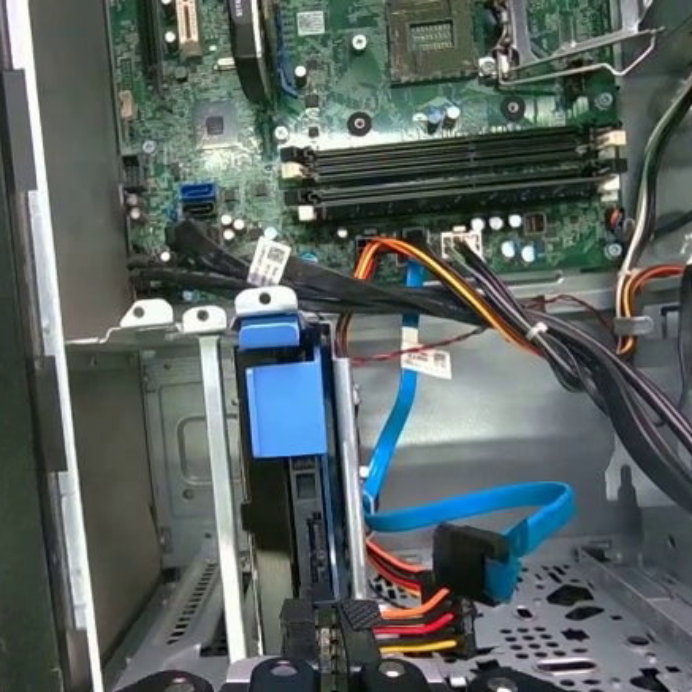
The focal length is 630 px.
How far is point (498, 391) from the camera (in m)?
0.335
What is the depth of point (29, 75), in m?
0.168
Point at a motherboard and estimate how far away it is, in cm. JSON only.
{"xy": [312, 125], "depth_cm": 31.4}
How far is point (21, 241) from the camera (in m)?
0.169
